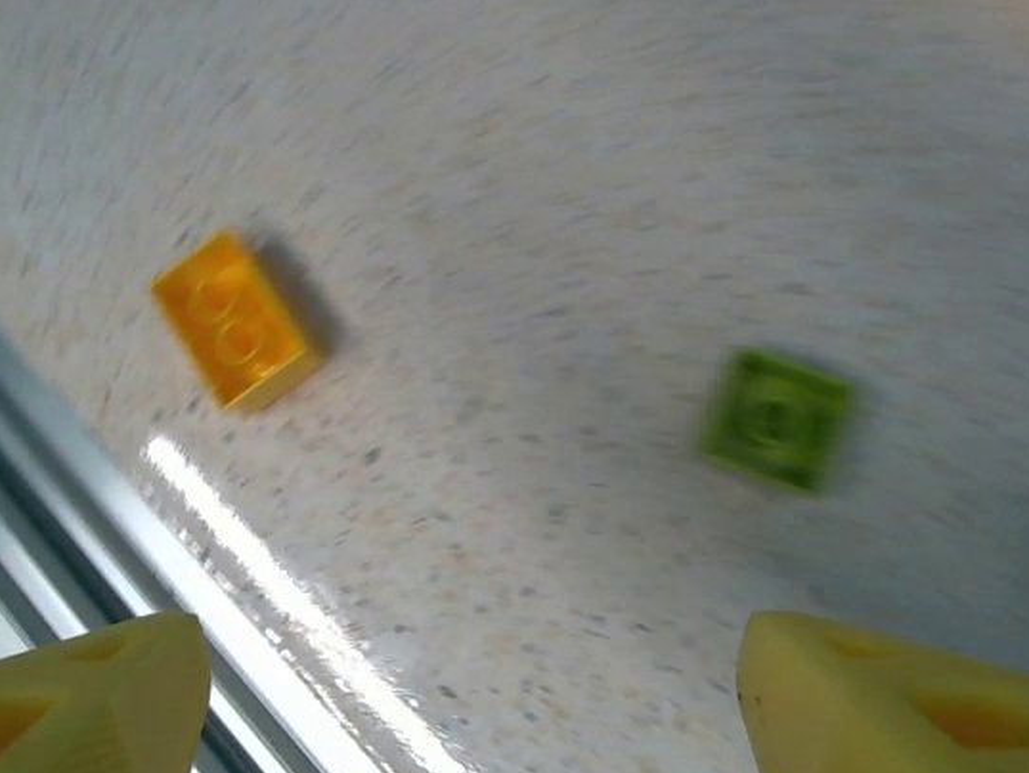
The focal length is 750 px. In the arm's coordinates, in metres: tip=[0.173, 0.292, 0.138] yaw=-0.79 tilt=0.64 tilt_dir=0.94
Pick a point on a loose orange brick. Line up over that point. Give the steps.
Loose orange brick: at (238, 316)
Where the gripper would land: (523, 563)
Gap right in the picture ≈ -0.081 m
Gap up in the picture ≈ 0.073 m
Picture right, in the arm's axes = (cos(yaw), sin(yaw)) = (cos(-0.79), sin(-0.79)) = (0.704, -0.710)
Picture up, in the arm's axes = (-sin(yaw), cos(yaw)) = (0.710, 0.704)
Move = gap right × picture right + gap up × picture up = -0.081 × (0.704, -0.710) + 0.073 × (0.710, 0.704) = (-0.005, 0.109) m
Goal = tip + move = (0.173, 0.292) + (-0.005, 0.109) = (0.168, 0.401) m
Distance to move = √((-0.005)² + 0.109²) = 0.109 m
Lined up before the move (within 0.02 m)? 0.109 ≥ 0.02, so no
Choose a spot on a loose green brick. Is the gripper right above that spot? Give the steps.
Loose green brick: at (777, 418)
Where the gripper would land: (523, 563)
Gap right in the picture ≈ 0.070 m
Gap up in the picture ≈ 0.039 m
Picture right, in the arm's axes = (cos(yaw), sin(yaw)) = (cos(-0.79), sin(-0.79)) = (0.704, -0.710)
Picture up, in the arm's axes = (-sin(yaw), cos(yaw)) = (0.710, 0.704)
Move = gap right × picture right + gap up × picture up = 0.070 × (0.704, -0.710) + 0.039 × (0.710, 0.704) = (0.077, -0.022) m
Goal = tip + move = (0.173, 0.292) + (0.077, -0.022) = (0.250, 0.270) m
Distance to move = √(0.077² + (-0.022)²) = 0.080 m
Lined up (within 0.02 m)? 0.080 ≥ 0.02, so no
